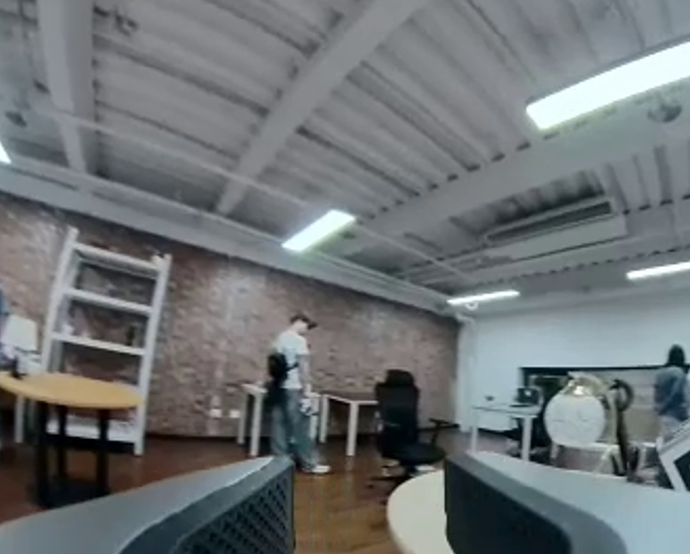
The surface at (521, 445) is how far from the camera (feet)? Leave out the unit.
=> 12.6
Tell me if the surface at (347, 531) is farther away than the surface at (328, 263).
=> No
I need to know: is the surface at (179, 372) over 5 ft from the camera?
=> Yes
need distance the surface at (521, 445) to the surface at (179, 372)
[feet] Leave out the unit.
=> 15.8
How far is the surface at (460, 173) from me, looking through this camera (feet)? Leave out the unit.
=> 9.7
